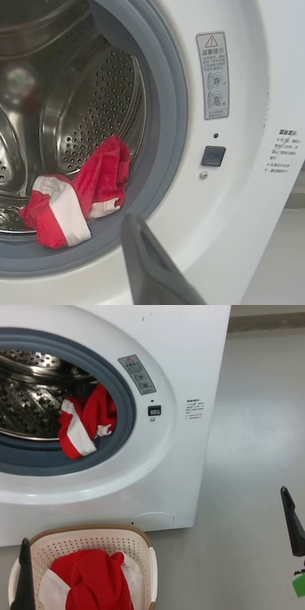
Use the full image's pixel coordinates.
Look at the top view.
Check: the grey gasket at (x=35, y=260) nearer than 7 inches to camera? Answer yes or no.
no
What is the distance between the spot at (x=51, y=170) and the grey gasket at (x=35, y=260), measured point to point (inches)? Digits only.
13.3
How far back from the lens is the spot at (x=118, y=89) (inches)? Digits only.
28.3
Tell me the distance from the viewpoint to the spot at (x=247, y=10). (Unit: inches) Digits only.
13.5
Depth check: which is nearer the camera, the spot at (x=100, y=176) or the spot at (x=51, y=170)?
spot at (x=100, y=176)
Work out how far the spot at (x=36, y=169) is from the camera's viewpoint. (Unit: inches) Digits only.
26.8
